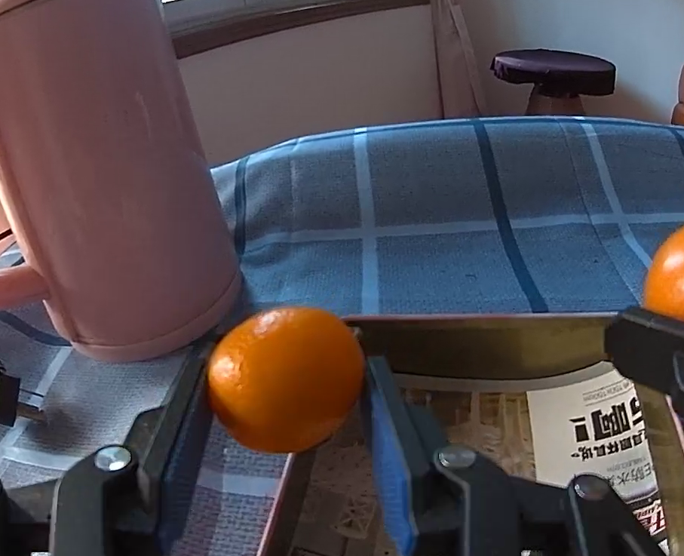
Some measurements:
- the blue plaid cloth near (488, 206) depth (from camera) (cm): 34.4
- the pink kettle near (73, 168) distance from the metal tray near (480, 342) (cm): 22.0
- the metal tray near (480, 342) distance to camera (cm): 20.7
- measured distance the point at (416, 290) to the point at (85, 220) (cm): 20.3
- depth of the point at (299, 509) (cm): 17.0
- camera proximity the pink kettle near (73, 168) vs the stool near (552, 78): pink kettle
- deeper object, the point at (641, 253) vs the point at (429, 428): point at (641, 253)
